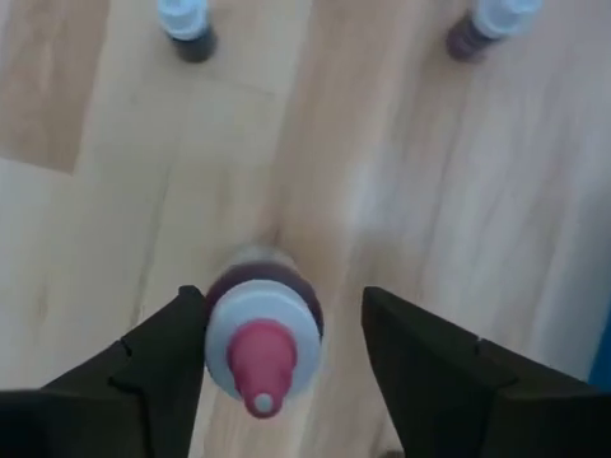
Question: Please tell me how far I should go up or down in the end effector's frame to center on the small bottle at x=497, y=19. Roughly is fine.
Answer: Up by 8 centimetres.

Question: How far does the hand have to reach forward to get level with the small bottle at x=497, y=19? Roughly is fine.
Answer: Roughly 7 centimetres.

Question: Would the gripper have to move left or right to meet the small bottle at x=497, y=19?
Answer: Right.

